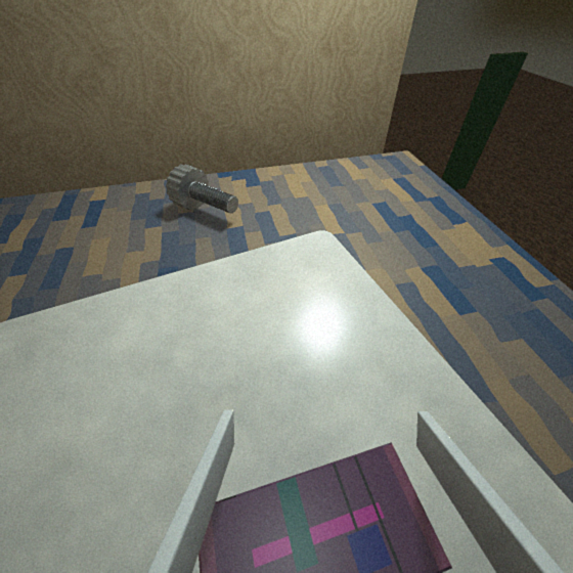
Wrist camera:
the box at <326, 523> camera depth = 105 mm
more distant of the spot at <513, 309> / the bolt at <192, 189> = The bolt at <192, 189>
the spot at <482, 390> vs the spot at <149, 240> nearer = The spot at <482, 390>
